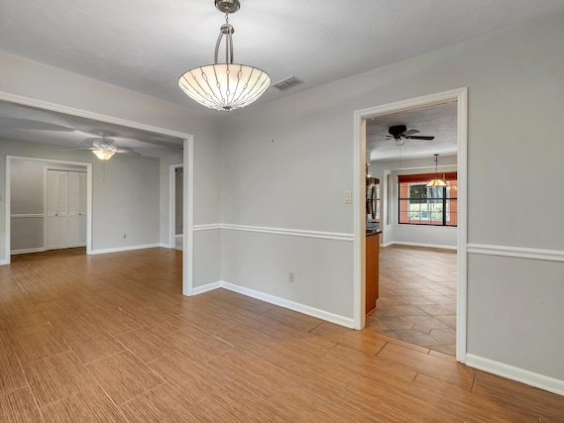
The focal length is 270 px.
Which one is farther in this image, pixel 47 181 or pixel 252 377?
pixel 47 181

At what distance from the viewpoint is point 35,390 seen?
1753 millimetres

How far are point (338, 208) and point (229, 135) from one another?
2024 millimetres

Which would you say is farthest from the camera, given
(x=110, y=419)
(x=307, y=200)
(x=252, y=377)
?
(x=307, y=200)

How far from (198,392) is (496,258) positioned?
2.36 m

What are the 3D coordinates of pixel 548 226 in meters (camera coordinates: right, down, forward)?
(1.83, 0.10, 1.99)

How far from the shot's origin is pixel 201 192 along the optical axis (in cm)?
380

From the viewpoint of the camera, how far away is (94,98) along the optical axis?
2.74 metres

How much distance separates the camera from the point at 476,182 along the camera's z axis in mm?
2218

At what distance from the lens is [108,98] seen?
284 cm

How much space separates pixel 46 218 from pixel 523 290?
9049 millimetres

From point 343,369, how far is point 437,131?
4.37 m

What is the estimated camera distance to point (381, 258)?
6.56 metres

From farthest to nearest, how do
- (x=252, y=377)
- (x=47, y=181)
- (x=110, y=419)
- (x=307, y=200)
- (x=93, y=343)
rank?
(x=47, y=181), (x=307, y=200), (x=93, y=343), (x=252, y=377), (x=110, y=419)

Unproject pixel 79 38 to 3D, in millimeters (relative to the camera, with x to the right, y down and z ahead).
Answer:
(-1561, -1335, 2033)

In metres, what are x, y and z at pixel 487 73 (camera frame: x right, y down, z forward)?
(1.55, -1.05, 2.17)

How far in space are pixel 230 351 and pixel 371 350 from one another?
1219 mm

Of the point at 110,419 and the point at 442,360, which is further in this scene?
the point at 442,360

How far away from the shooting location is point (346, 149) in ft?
9.36

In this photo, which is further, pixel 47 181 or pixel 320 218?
pixel 47 181

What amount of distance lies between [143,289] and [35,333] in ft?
4.67

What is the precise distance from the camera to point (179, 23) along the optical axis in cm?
189

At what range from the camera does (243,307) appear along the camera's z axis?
130 inches
